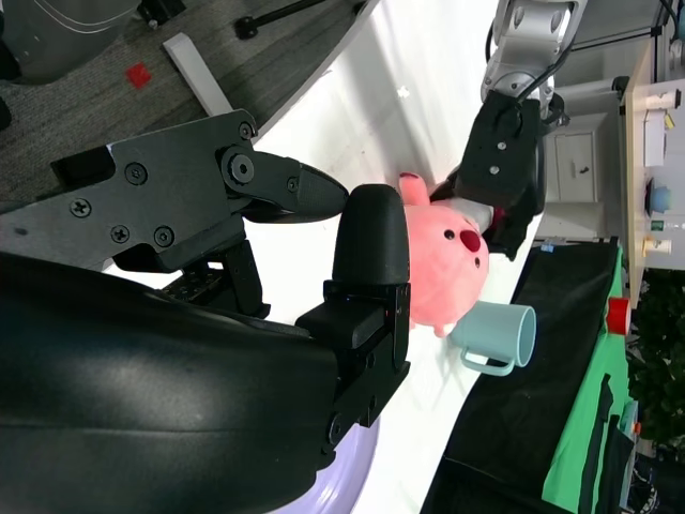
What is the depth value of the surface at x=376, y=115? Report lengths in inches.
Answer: In this image, the depth of the surface at x=376, y=115 is roughly 17.4 inches.
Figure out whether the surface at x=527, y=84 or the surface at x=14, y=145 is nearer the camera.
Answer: Of the surface at x=14, y=145 and the surface at x=527, y=84, the one in front from the camera's view is the surface at x=527, y=84.
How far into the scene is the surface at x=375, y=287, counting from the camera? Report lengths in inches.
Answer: The camera is separated from the surface at x=375, y=287 by 4.9 inches.
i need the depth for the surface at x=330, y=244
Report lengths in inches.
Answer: The estimated depth of the surface at x=330, y=244 from the camera is 15.7 inches.
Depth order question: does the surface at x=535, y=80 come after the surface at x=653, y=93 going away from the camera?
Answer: no
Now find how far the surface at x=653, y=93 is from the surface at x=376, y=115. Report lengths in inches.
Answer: A straight line from the surface at x=376, y=115 to the surface at x=653, y=93 would be 89.8 inches long.
